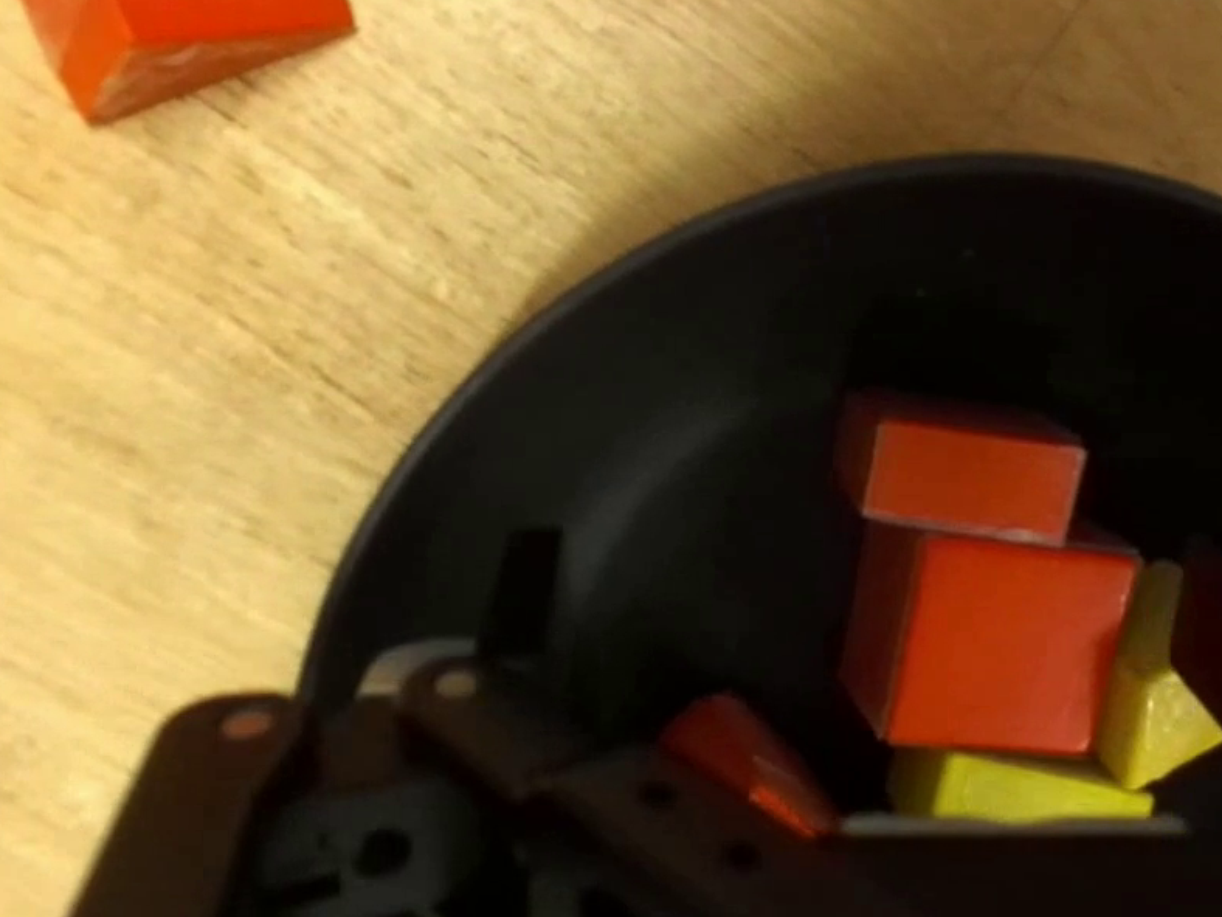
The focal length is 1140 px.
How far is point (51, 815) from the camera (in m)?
0.21
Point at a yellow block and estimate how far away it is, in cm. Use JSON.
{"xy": [946, 785], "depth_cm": 18.5}
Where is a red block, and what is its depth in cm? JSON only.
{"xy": [988, 615], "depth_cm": 17.6}
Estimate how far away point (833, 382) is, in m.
0.19
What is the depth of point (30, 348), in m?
0.19
